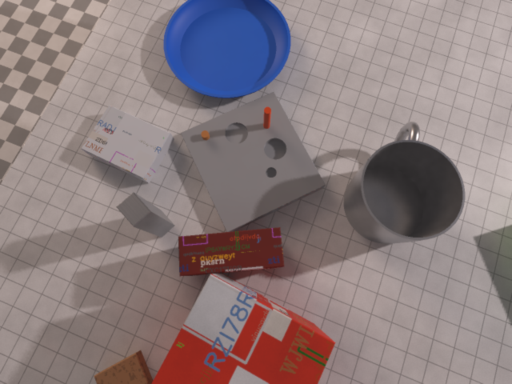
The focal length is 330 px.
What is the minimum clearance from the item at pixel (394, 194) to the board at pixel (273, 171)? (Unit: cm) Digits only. 2.3
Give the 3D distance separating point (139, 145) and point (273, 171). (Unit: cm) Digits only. 14.7
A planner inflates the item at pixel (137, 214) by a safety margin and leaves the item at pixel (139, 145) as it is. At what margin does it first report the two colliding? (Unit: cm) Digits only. 3.4
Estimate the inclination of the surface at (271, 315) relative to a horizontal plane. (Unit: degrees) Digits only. 0
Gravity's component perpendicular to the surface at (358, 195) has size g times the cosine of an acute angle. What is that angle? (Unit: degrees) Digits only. 89
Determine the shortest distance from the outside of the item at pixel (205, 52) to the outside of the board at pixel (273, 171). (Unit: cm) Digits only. 0.8
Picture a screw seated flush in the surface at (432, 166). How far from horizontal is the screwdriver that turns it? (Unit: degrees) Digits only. 2
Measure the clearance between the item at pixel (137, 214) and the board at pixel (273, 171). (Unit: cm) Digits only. 4.7
